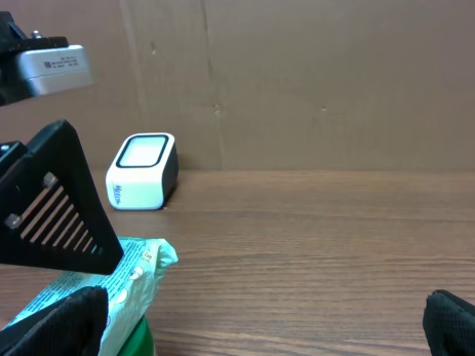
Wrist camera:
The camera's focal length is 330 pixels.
<question>The green-lidded jar at [129, 354] is the target. How far do I shift sideways and vertically to align? A rough figure will do. Don't use digits.</question>
<answer>three inches left and four inches down</answer>
<question>Would the green-lidded jar at [129, 354] remain out ahead of the end effector after it moves 4 inches forward?</question>
<answer>no</answer>
